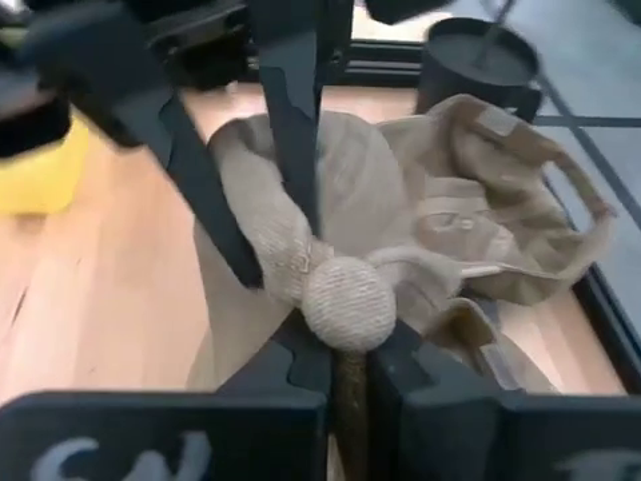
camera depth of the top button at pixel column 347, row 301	7.7 centimetres
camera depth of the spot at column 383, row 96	54.6 centimetres
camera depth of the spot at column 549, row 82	218.9 centimetres
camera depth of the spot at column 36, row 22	10.4 centimetres
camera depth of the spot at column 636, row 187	182.8 centimetres
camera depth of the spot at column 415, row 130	39.9 centimetres
